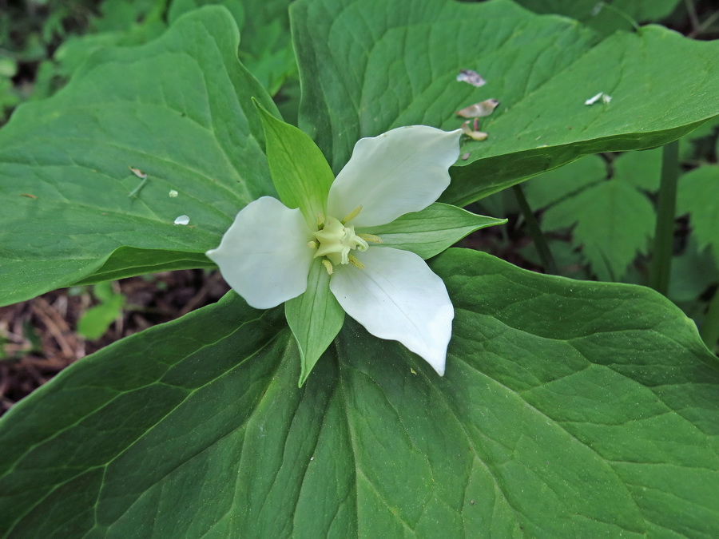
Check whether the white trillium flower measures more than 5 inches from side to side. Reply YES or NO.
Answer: NO
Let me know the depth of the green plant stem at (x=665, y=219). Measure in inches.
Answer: 8.0 inches
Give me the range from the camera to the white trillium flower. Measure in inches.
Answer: 6.2 inches
